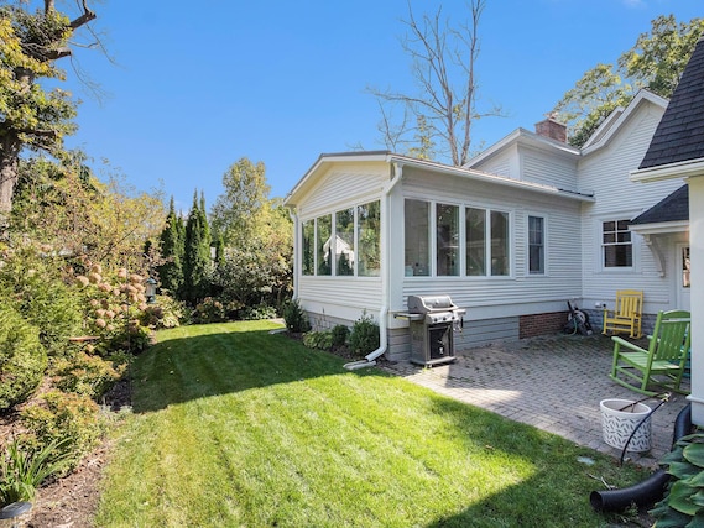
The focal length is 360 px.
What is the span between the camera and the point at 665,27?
669 inches

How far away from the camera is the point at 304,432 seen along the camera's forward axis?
12.8 feet

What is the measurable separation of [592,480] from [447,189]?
18.2ft

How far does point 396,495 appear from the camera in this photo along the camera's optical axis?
2.76m

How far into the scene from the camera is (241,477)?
3064 millimetres

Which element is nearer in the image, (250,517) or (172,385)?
(250,517)

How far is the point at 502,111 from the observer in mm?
17464

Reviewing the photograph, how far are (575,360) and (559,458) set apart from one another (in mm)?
4307

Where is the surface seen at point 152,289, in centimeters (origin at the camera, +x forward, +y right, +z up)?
(1128, -602, -79)

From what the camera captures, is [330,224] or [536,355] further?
[330,224]

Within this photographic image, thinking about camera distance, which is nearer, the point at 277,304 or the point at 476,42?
the point at 277,304

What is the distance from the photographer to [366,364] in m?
6.48

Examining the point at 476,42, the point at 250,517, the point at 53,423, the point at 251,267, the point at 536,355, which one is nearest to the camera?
the point at 250,517

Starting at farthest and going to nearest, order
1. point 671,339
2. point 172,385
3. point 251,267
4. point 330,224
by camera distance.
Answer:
point 251,267, point 330,224, point 172,385, point 671,339

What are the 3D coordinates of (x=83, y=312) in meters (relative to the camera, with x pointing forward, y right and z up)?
(6.21, -4.44, -0.80)

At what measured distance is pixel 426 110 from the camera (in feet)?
60.0

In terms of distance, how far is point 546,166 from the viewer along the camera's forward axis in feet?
33.8

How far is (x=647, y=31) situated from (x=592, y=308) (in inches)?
655

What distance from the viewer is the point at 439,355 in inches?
256

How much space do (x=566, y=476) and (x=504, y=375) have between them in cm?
303

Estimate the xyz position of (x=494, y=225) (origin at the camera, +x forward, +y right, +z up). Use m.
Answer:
(8.23, 3.26, 0.88)

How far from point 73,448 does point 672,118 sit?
23.0ft

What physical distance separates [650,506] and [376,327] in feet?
15.6
